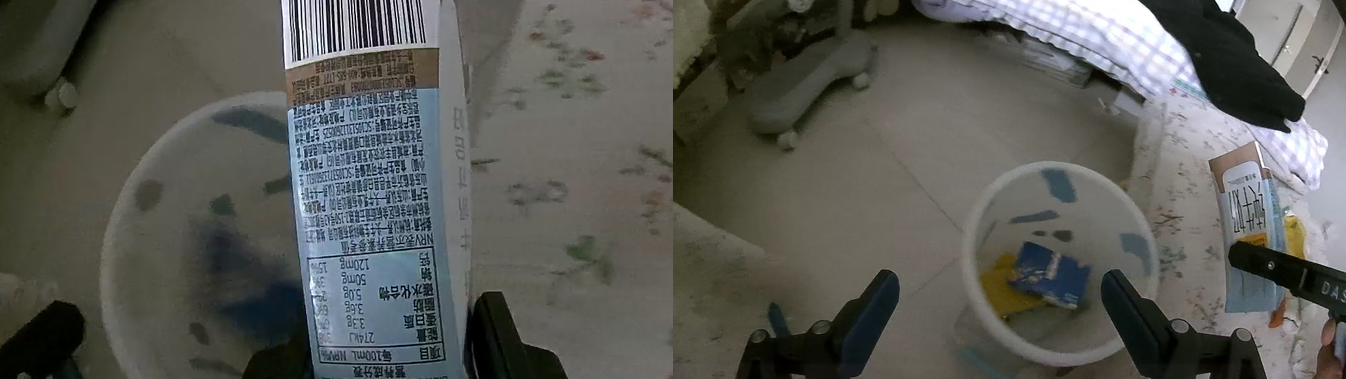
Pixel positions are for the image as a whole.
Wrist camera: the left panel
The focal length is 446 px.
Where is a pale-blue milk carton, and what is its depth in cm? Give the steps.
Location: (379, 189)
Endpoints: (301, 267), (469, 249)
Size in the image = √((469 - 301)² + (267 - 249)²) = 169 px
Actual size ≈ 3.6 cm
Depth = focal length × actual size / size in the image = 446 × 3.6 / 169 = 9.5 cm
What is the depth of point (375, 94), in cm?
9.3
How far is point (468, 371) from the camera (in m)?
0.089
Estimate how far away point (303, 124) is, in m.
0.094
